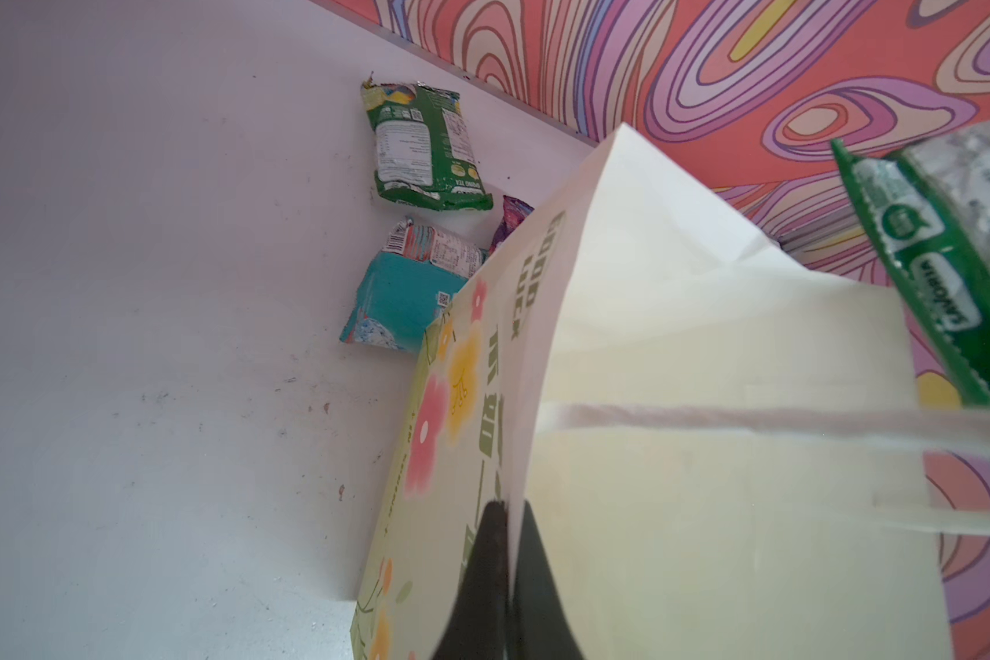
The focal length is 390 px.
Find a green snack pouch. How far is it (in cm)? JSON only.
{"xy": [428, 175], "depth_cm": 40.2}
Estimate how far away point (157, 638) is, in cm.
24.0
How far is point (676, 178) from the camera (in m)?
0.11
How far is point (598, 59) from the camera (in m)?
0.53
